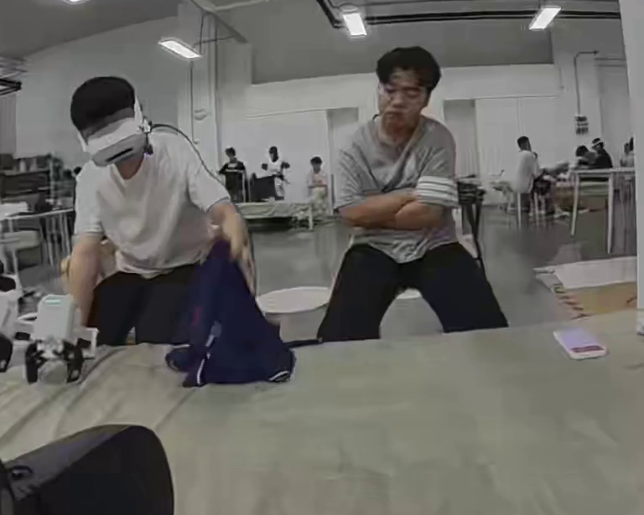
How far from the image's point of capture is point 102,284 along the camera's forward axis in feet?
4.88

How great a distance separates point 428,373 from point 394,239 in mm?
757

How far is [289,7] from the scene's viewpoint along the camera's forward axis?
8274mm

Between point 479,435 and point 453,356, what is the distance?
0.31m

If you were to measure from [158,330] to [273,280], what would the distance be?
3474 millimetres

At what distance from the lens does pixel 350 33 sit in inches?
306.05

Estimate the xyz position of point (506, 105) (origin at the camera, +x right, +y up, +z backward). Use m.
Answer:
(3.093, 2.612, -7.401)

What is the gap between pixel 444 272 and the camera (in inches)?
57.95

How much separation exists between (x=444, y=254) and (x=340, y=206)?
38.7 centimetres

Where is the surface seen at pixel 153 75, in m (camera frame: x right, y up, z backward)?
(-3.496, 3.439, -8.793)

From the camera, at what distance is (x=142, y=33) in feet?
28.58

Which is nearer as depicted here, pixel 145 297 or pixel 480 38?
pixel 145 297

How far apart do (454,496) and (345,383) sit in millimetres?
388

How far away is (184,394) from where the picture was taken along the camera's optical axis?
894 millimetres

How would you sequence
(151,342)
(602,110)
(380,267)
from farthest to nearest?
(602,110) > (380,267) > (151,342)

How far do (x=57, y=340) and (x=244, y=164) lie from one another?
7916mm

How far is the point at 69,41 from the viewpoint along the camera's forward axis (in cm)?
884.0

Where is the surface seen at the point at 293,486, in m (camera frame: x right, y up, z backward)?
(-0.050, -0.295, -0.584)

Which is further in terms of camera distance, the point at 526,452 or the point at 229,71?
the point at 229,71

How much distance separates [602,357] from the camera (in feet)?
2.60

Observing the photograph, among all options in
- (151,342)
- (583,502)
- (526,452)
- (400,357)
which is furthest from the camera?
(151,342)

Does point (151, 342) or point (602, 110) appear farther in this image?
point (602, 110)

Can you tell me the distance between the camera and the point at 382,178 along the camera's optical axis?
5.236 ft
